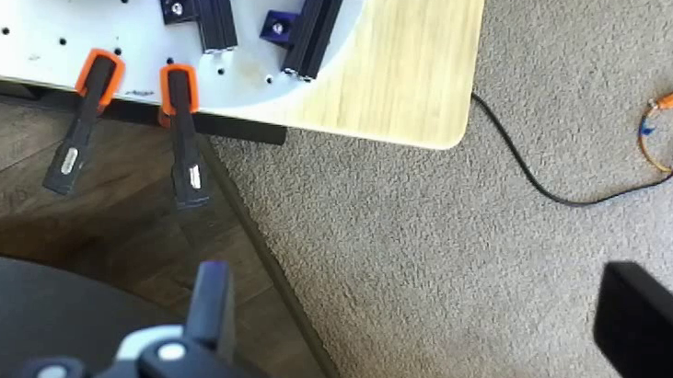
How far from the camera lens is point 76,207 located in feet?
4.03

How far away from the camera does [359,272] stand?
4.438 ft

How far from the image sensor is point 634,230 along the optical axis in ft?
5.00

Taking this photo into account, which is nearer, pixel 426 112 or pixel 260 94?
pixel 260 94

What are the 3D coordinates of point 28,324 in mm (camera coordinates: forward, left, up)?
(543, 258, -113)

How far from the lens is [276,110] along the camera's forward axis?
54.0cm

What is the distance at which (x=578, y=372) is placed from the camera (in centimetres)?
149.8

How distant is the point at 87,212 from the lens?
1.23 meters

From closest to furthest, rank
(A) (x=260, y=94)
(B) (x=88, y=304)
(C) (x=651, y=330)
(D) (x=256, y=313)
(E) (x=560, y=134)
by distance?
(C) (x=651, y=330) < (A) (x=260, y=94) < (B) (x=88, y=304) < (D) (x=256, y=313) < (E) (x=560, y=134)

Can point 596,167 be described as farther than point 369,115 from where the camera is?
Yes

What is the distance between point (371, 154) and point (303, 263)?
25.3cm

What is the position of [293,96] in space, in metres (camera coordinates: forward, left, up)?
(0.541, 0.035, 0.073)

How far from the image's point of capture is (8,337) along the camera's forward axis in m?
0.54

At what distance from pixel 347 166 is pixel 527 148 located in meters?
0.39

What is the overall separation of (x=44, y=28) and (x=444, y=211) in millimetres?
1041

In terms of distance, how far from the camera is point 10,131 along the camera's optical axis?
3.910 feet

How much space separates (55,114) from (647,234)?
1261mm

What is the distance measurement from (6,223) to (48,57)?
0.85 m

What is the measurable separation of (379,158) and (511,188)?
295mm

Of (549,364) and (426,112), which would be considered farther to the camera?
(549,364)

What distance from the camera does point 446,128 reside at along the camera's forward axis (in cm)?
58.5

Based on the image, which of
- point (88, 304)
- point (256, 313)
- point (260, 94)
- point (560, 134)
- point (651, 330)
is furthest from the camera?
point (560, 134)

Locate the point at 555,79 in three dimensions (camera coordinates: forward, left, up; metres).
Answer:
(1.451, -0.451, 0.225)
